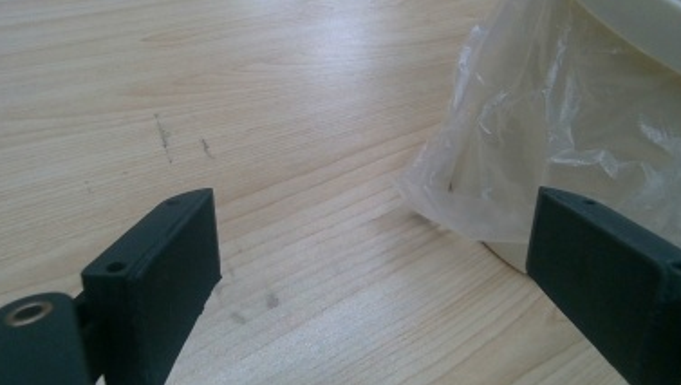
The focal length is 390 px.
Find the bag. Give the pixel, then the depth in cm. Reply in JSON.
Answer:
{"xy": [573, 123], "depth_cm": 13.8}

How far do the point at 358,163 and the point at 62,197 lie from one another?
0.161 meters

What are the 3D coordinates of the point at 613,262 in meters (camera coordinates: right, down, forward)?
(0.051, 0.013, 0.074)

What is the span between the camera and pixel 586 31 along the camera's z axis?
12.8cm

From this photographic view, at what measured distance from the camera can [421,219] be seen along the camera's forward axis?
221 mm

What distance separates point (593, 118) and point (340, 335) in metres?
0.132

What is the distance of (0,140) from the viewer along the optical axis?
0.214 m

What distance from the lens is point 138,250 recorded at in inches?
2.69

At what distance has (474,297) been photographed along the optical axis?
198mm

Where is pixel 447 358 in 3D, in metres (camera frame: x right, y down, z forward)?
(0.048, 0.075, 0.179)

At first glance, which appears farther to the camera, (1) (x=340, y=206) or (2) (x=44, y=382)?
(1) (x=340, y=206)

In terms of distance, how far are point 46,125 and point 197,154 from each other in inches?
3.57

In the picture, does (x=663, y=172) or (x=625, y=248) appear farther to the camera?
(x=663, y=172)

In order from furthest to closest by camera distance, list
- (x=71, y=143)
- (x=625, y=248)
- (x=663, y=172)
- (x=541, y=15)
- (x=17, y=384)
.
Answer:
(x=71, y=143)
(x=541, y=15)
(x=663, y=172)
(x=625, y=248)
(x=17, y=384)

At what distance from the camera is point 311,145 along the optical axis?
0.793 ft

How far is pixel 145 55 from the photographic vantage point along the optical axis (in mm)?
271

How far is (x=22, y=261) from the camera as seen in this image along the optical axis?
178 millimetres

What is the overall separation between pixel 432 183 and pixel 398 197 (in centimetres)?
2.3
